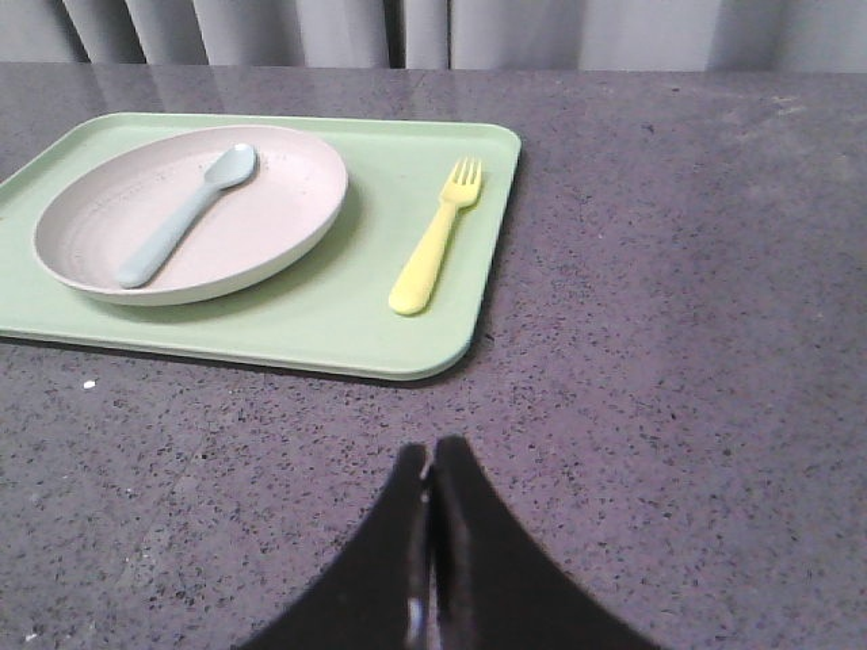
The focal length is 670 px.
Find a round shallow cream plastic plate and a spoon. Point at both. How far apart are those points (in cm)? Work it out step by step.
Round shallow cream plastic plate: at (266, 222), depth ≈ 45.3 cm
Spoon: at (233, 168), depth ≈ 49.5 cm
Difference across the image ≈ 5.6 cm
Depth difference = 49.5 − 45.3 = 4.2 cm
Distance = √(difference across the image² + depth difference²) = √(5.6² + 4.2²) = 7.0 cm
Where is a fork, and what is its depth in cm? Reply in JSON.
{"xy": [413, 287], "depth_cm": 37.9}
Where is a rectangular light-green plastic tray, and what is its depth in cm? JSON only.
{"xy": [320, 317], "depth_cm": 37.8}
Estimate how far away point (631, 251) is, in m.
0.402
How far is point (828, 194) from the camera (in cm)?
42.9
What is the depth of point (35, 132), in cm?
60.7
